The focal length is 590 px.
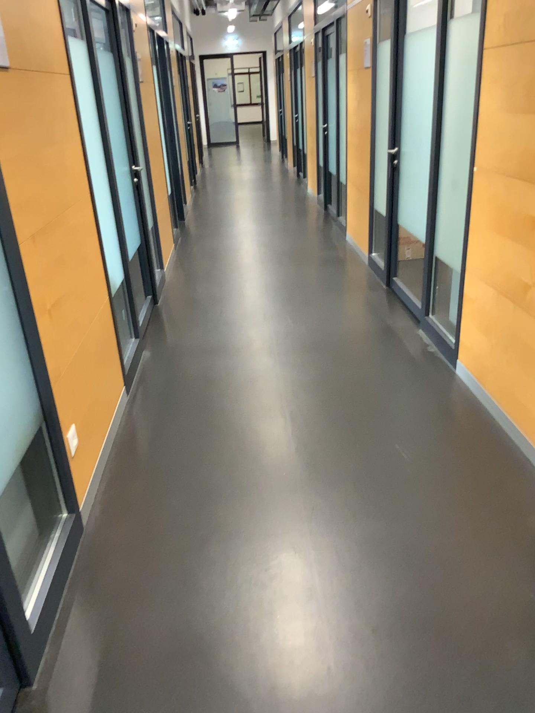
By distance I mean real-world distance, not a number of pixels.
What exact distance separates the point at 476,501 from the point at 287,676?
3.36 ft

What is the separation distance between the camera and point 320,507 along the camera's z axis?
2.27 m

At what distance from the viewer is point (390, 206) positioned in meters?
4.59

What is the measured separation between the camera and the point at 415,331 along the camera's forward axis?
3.84 metres

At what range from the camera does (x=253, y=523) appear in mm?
2201

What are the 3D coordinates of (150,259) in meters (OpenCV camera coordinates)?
(-0.89, -0.69, 4.54)

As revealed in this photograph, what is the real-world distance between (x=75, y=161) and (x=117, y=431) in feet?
4.08

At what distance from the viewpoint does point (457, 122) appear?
321 cm

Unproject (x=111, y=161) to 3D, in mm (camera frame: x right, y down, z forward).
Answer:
(-873, -1056, 3334)

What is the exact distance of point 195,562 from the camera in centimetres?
203

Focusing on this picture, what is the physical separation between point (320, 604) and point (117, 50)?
3318 mm

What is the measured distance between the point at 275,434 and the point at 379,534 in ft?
2.61

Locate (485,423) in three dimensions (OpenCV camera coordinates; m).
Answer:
(1.02, 0.35, 2.75)

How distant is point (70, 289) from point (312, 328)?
6.65ft

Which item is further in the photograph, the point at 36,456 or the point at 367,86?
the point at 367,86

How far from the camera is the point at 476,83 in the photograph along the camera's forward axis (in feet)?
8.90

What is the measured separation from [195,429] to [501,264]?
159 centimetres

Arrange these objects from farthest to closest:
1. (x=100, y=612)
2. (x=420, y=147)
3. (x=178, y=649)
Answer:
(x=420, y=147), (x=100, y=612), (x=178, y=649)

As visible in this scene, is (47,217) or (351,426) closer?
(47,217)

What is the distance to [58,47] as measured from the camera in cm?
228

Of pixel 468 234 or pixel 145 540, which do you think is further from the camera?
pixel 468 234

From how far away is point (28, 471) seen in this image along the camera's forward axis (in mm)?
1851

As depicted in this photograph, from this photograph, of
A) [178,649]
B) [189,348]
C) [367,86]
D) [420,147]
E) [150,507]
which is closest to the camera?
[178,649]
